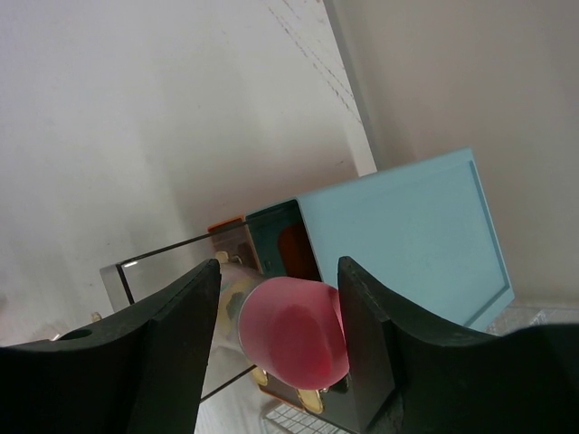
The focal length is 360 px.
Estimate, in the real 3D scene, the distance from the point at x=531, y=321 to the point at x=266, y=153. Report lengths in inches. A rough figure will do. ~13 inches
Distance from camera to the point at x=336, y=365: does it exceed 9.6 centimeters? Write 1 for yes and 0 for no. 1
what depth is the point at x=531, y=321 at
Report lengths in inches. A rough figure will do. ~15 inches
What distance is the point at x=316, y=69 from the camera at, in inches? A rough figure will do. ~18 inches
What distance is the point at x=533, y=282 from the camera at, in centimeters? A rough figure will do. ~40 centimeters
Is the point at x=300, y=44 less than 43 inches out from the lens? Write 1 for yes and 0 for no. 1
